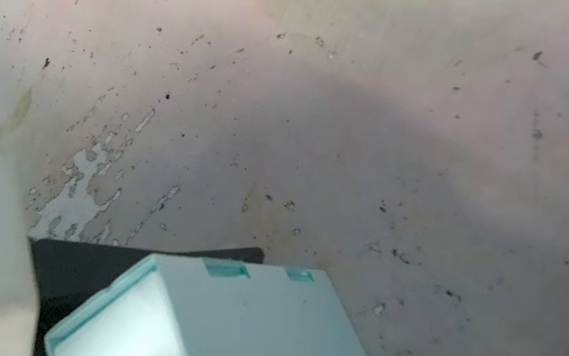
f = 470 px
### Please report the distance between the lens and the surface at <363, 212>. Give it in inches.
approximately 7.5 inches

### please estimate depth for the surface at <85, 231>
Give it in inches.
approximately 10.3 inches

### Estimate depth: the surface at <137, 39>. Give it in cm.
approximately 27.0 centimeters

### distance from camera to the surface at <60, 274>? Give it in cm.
approximately 13.8 centimeters

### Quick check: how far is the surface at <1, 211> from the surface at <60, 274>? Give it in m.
approximately 0.071 meters

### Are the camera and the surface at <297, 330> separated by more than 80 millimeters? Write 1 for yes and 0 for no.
1

